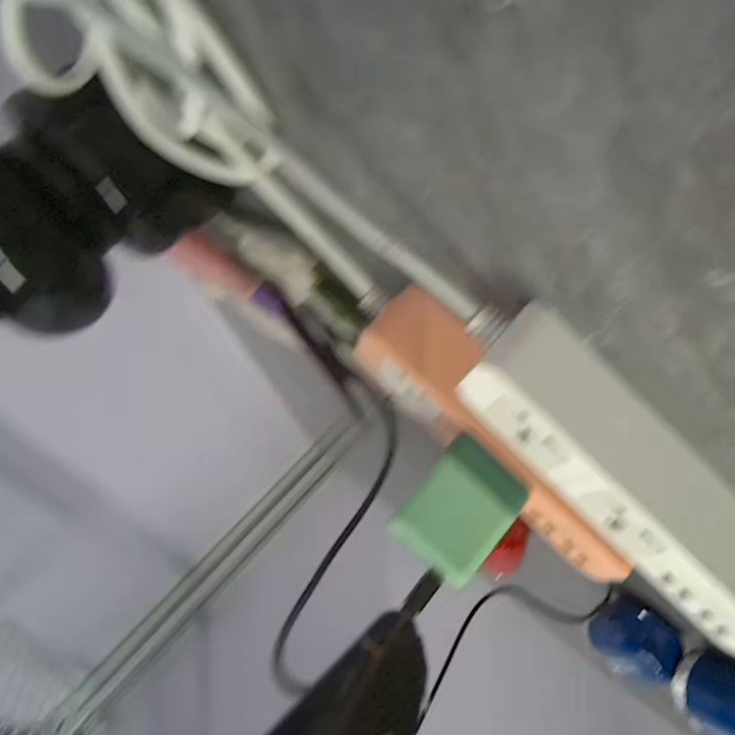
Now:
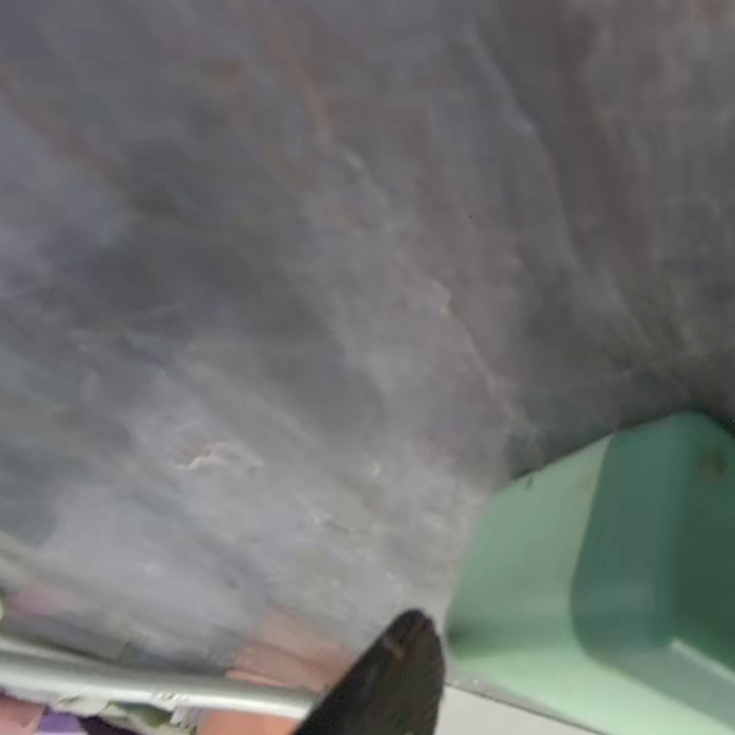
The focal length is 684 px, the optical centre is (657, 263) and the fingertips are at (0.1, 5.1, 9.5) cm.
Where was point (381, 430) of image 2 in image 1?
out of view
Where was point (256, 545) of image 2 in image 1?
[509, 113]
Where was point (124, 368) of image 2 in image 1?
out of view
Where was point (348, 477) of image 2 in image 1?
[620, 36]
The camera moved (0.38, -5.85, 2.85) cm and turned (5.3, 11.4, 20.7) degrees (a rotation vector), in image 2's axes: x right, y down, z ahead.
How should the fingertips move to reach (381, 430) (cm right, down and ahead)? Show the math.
Same point in image 1: out of view, so can't triangulate
Depth ~ 10.9 cm
Right of the camera ~ -4.4 cm
Down from the camera ~ 2.5 cm
From the fingertips = (right, down, depth) - fingertips = (-4.4, 2.5, 10.9) - (0.1, 5.1, 9.5) = (-4.5, -2.6, 1.4) cm
Between the fingers? no
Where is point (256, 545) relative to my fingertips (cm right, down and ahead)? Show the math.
Same point in image 1: (509, 113)
Lens distortion: small, but non-square pixels can throw off triangulation
Depth ~ 15.9 cm
Right of the camera ~ -9.4 cm
Down from the camera ~ 6.1 cm
From the fingertips = (right, down, depth) - fingertips = (-9.4, 6.1, 15.9) - (0.1, 5.1, 9.5) = (-9.5, 1.0, 6.4) cm
Between the fingers? no
